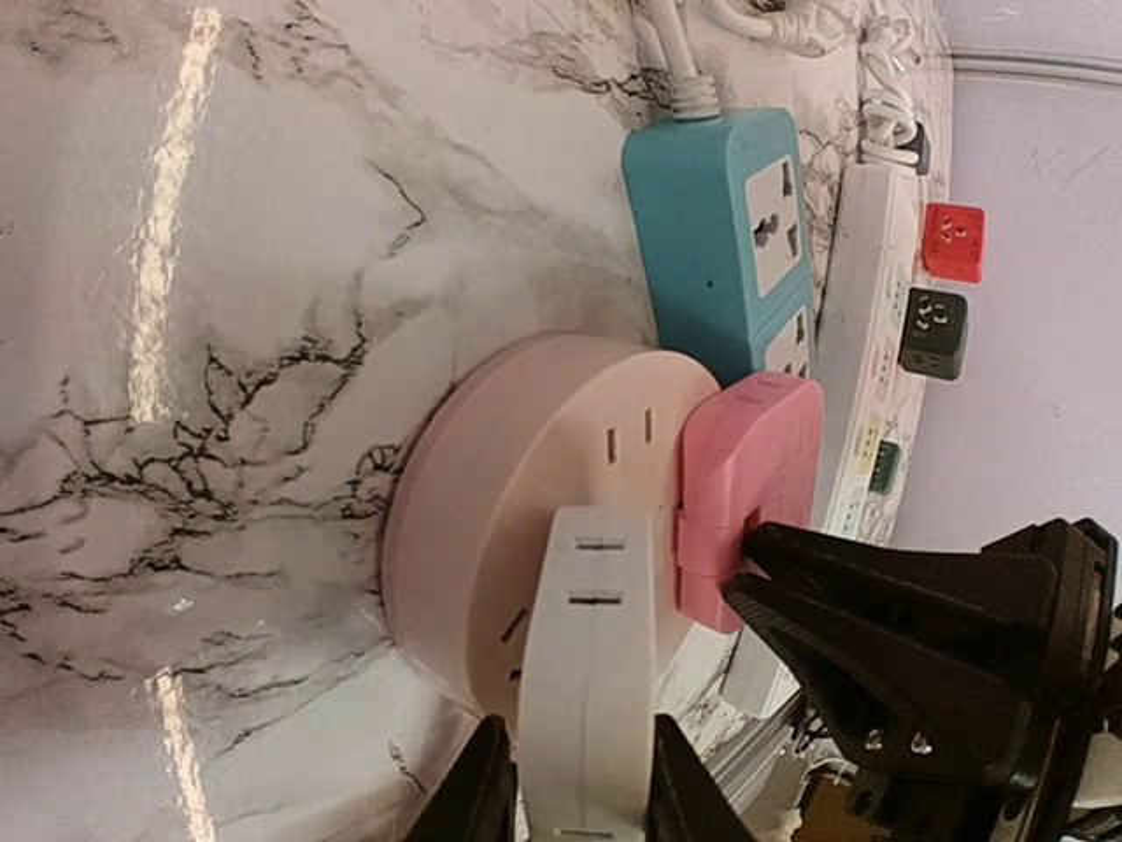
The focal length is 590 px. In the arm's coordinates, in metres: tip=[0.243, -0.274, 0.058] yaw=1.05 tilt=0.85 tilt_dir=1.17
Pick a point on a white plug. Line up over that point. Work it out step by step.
White plug: pixel (586, 709)
Spot straight below the gripper: (493, 685)
Gap right in the picture ~ -0.010 m, after correcting for the viewing angle (in raw pixels, the point is right of the landing spot)
Gap up in the picture ~ 0.022 m, after correcting for the viewing angle (in raw pixels, the point is below the landing spot)
Picture right, in the arm's axes = (cos(yaw), sin(yaw)) = (cos(1.05), sin(1.05)) = (0.498, 0.867)
Picture up, in the arm's axes = (-sin(yaw), cos(yaw)) = (-0.867, 0.498)
Move = gap right * picture right + gap up * picture up = -0.010 * (0.498, 0.867) + 0.022 * (-0.867, 0.498) = (-0.024, 0.002) m
Goal = tip + move = (0.243, -0.274) + (-0.024, 0.002) = (0.219, -0.272) m
Distance to move = sqrt((-0.024)**2 + 0.002**2) = 0.024 m
Already lined up (within 0.02 m)? 0.024 >= 0.02, so no
